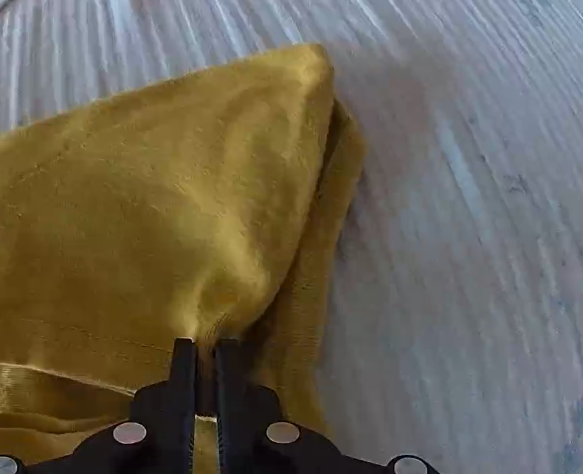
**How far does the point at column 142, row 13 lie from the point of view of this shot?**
That's 18.0 centimetres.

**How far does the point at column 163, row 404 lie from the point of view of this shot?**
That's 8.4 centimetres.

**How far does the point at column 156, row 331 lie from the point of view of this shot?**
That's 12.2 centimetres.

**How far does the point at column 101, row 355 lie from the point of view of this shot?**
That's 11.9 centimetres.

